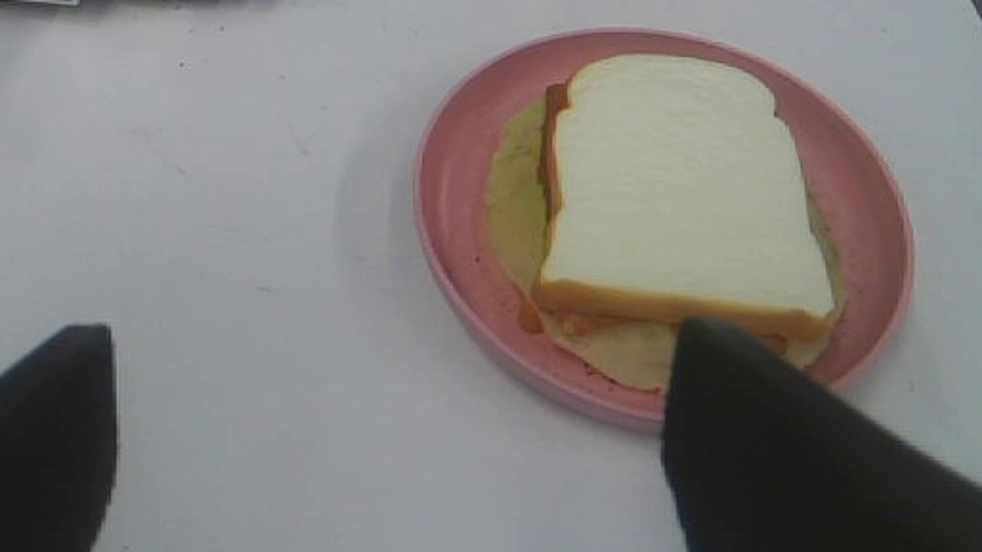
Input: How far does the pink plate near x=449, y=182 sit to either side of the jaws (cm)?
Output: right by 3.4 cm
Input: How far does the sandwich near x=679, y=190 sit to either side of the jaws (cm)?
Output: right by 12.5 cm
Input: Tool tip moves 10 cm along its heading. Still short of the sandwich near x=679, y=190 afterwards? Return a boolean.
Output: true
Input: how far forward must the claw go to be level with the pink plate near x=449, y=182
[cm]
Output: 30.7 cm
